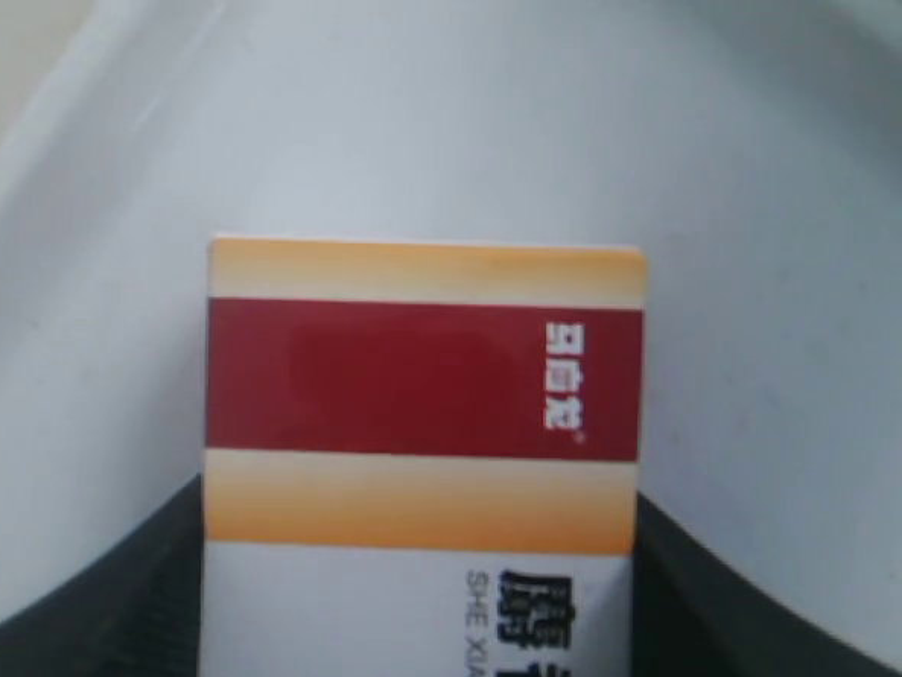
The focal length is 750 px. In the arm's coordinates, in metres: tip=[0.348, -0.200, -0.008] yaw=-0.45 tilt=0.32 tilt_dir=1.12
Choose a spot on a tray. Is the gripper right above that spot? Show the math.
Tray: pixel (460, 123)
Going straight down, the gripper lands at: (422, 531)
Gap right in the image ≈ 0.006 m
Gap up in the image ≈ 0.067 m
Image right, in the arm's axes = (cos(yaw), sin(yaw)) = (cos(-0.45), sin(-0.45)) = (0.900, -0.435)
Image up, in the arm's axes = (-sin(yaw), cos(yaw)) = (0.435, 0.900)
Move = gap right × image right + gap up × image up = 0.006 × (0.900, -0.435) + 0.067 × (0.435, 0.900) = (0.035, 0.058) m
Goal = tip + move = (0.348, -0.200) + (0.035, 0.058) = (0.383, -0.142) m
Length of the move = √(0.035² + 0.058²) = 0.068 m
Lined up (within 0.02 m)? 0.068 ≥ 0.02, so no
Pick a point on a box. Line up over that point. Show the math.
Box: pixel (423, 394)
Going straight down, the gripper lands at: (422, 531)
Gap right in the image ≈ -0.001 m
Gap up in the image ≈ 0.024 m
Image right, in the arm's axes = (cos(yaw), sin(yaw)) = (cos(-0.45), sin(-0.45)) = (0.900, -0.435)
Image up, in the arm's axes = (-sin(yaw), cos(yaw)) = (0.435, 0.900)
Move = gap right × image right + gap up × image up = -0.001 × (0.900, -0.435) + 0.024 × (0.435, 0.900) = (0.010, 0.022) m
Goal = tip + move = (0.348, -0.200) + (0.010, 0.022) = (0.358, -0.178) m
Length of the move = √(0.010² + 0.022²) = 0.024 m
Already lined up (within 0.02 m)? 0.024 ≥ 0.02, so no
